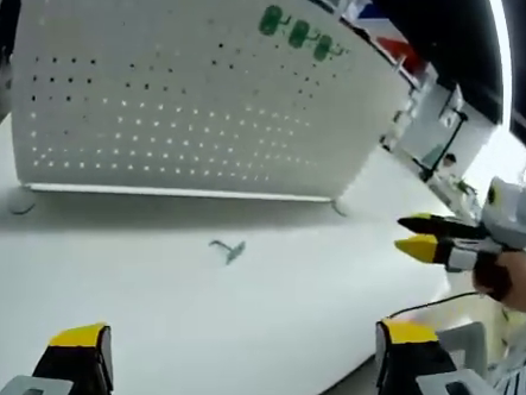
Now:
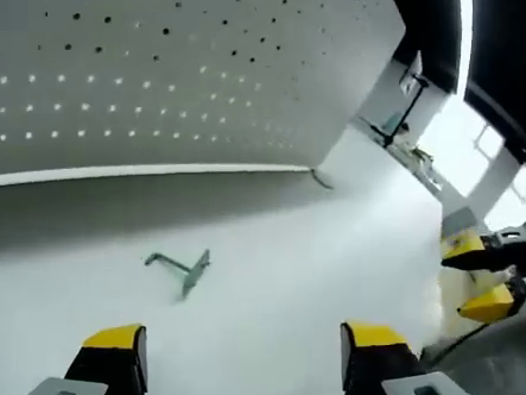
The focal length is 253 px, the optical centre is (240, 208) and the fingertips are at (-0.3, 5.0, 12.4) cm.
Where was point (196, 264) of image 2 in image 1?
[235, 247]
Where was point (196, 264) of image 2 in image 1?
[235, 247]
